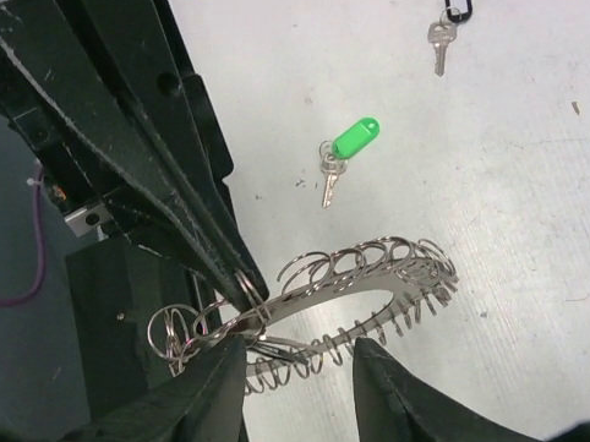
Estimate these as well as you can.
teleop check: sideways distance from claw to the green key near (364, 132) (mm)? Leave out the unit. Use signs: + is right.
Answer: 53
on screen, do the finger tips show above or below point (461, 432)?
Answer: above
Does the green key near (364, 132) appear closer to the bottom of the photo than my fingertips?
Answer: no
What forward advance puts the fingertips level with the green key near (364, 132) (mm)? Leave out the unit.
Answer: 305
